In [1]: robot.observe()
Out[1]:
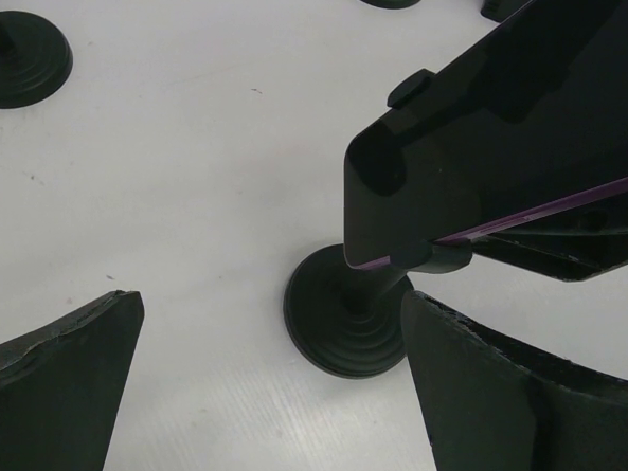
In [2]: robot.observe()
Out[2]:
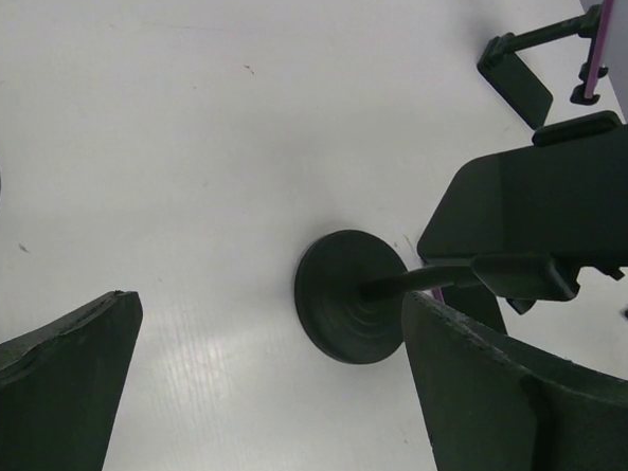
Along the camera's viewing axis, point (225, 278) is 341 mm out.
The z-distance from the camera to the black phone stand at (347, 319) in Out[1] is 333 mm.
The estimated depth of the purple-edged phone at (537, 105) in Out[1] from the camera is 133 mm.
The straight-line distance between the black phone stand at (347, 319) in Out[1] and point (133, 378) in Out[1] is 155 mm.
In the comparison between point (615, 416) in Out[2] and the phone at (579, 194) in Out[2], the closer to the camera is point (615, 416) in Out[2].
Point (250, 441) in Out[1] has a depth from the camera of 302 mm.
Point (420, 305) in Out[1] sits 132 mm from the camera.
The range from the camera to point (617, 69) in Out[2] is 765 mm.
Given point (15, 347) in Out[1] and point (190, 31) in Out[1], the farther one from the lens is point (190, 31) in Out[1].
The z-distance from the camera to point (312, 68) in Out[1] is 446 mm.
